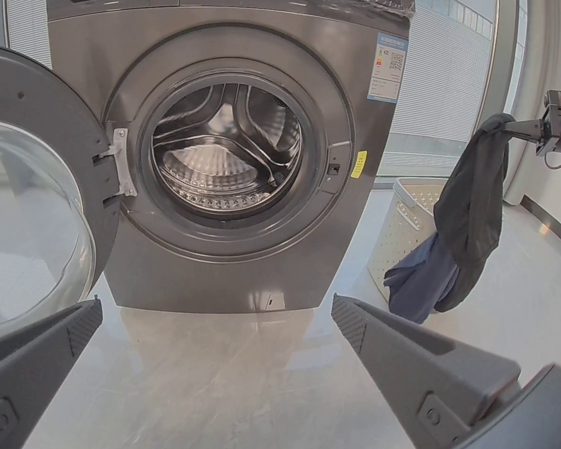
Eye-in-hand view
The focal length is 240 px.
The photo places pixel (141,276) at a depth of 53.4 centimetres.
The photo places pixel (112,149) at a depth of 31.2 centimetres.
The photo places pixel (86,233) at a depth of 23.3 centimetres.
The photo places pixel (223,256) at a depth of 54.2 centimetres.
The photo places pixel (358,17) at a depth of 29.4 centimetres.
